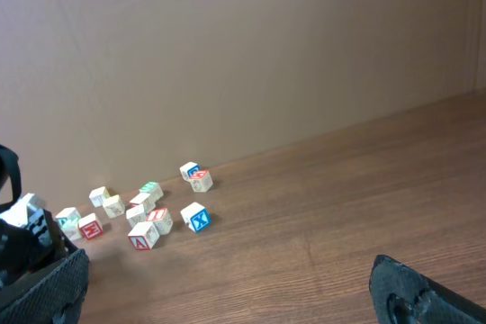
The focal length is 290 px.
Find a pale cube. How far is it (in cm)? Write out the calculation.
Location: (143, 235)
Edges: (136, 224), (151, 247)
Apparent span = √((151 - 136)² + (247 - 224)²) = 27 px
Real span ≈ 4.3 cm
Depth = focal length × real span / apparent span = 290 × 4.3 / 27 = 46.2 cm
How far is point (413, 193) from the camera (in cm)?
37.6
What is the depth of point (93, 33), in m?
0.53
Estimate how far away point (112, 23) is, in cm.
52.2
